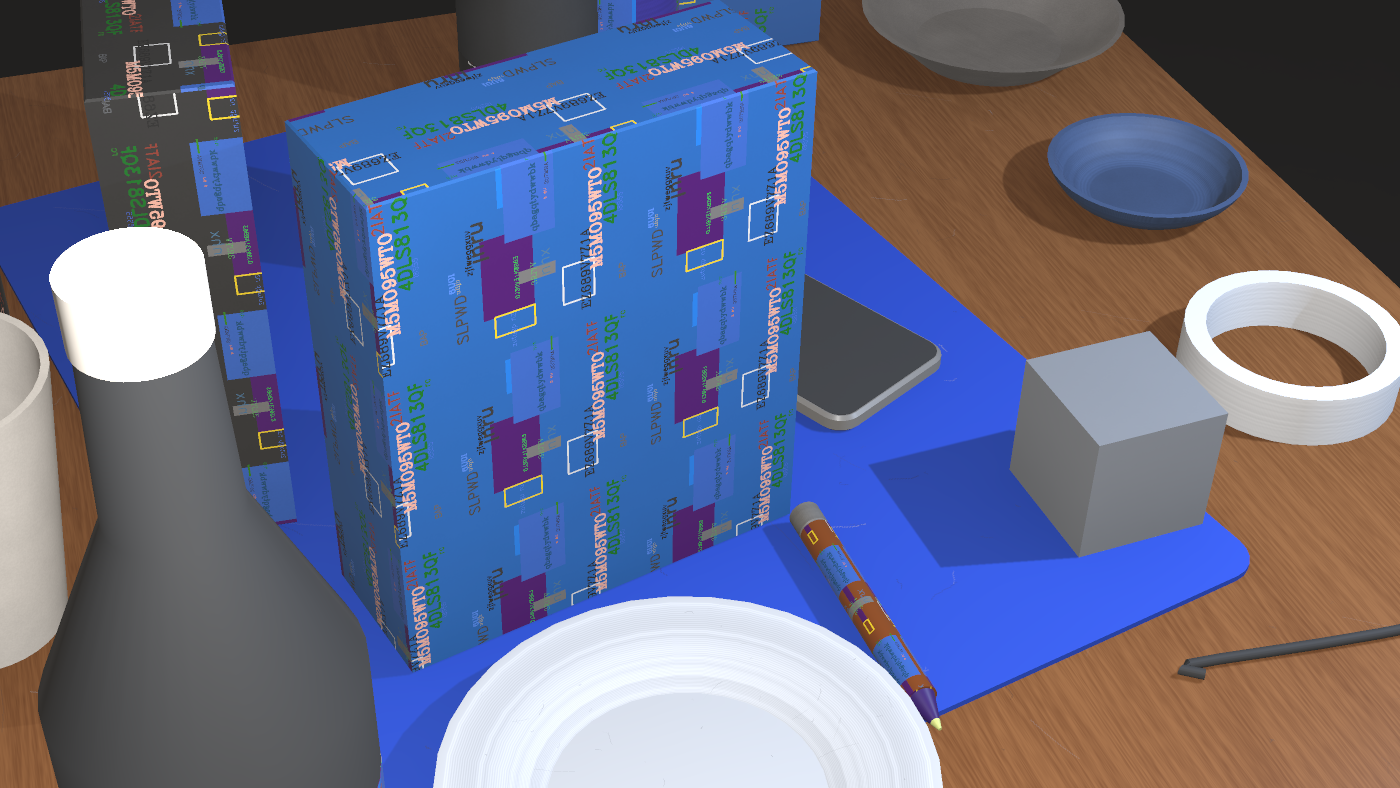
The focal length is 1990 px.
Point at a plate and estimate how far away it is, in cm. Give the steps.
Pixel: (998, 35)
Opposite edges: (893, 43), (1113, 43)
Apparent size = 1113 - 893 = 220 px
True size ~ 11.7 cm
Distance = focal length * true size / apparent size = 1990 * 11.7 / 220 = 105.8 cm
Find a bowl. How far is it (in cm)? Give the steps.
Pixel: (1147, 170)
Opposite edges: (1048, 157), (1245, 185)
Apparent size = sqrt((1245 - 1048)**2 + (185 - 157)**2) = 199 px
True size ~ 9.5 cm
Distance = focal length * true size / apparent size = 1990 * 9.5 / 199 = 95.0 cm
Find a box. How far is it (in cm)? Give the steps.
Pixel: (556, 318)
Opposite edges: (320, 404), (804, 268)
Apparent size = sqrt((804 - 320)**2 + (404 - 268)**2) = 503 px
True size ~ 17.8 cm
Distance = focal length * true size / apparent size = 1990 * 17.8 / 503 = 70.4 cm
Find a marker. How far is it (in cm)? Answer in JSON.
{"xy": [865, 609], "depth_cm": 73.2}
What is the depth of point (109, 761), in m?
0.438
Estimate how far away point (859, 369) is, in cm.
85.3
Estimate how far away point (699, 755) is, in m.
0.686
